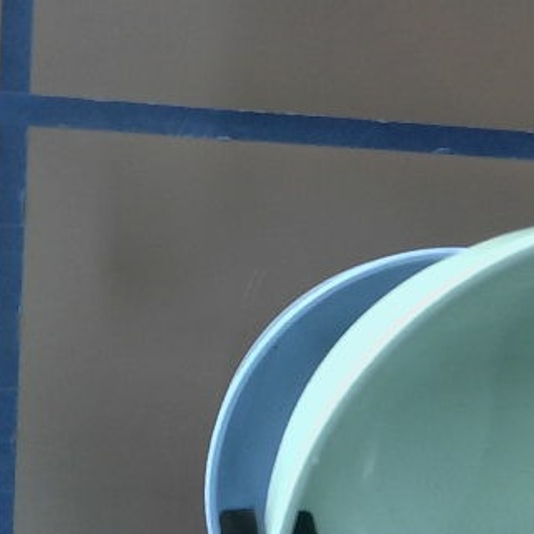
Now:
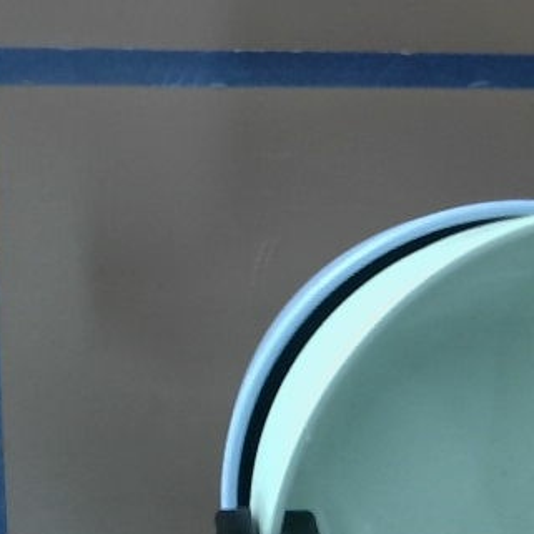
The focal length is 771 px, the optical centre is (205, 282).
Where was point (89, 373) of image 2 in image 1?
[96, 377]
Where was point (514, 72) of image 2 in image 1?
[472, 143]
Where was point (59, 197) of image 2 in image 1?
[82, 224]
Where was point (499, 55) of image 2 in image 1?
[460, 129]
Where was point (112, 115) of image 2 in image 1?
[132, 158]
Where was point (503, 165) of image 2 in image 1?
[460, 220]
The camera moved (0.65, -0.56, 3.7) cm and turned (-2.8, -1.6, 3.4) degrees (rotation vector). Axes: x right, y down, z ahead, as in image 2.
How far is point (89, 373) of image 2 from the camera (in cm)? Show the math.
Match in image 1: (96, 377)
Lens distortion: small
With the camera's turn undone = (96, 377) rotated by (2.8, 1.6, -3.4) degrees = (123, 344)
Parallax in x = 123 - 89 = 34 px
Pixels from centre = 123 - 205 = -82 px
Depth = (focal length × move right - pixels from centre × move ahead) / parallax = (771 × 0.65 - (-82) × 3.7) / 34 = (501.15 - (-303.4)) / 34 = 804.55 / 34 = 23.7 cm
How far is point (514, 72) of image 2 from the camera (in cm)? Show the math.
Match in image 1: (472, 143)
Lens distortion: small
With the camera's turn undone = (472, 143) rotated by (2.8, 1.6, -3.4) degrees = (489, 85)
Parallax in x = 489 - 514 = -25 px
Pixels from centre = 489 - 205 = 284 px
Depth = (focal length × move right - pixels from centre × move ahead) / parallax = (771 × 0.65 - 284 × 3.7) / (-25) = (501.15 - 1050.8) / (-25) = -549.65 / (-25) = 22.0 cm
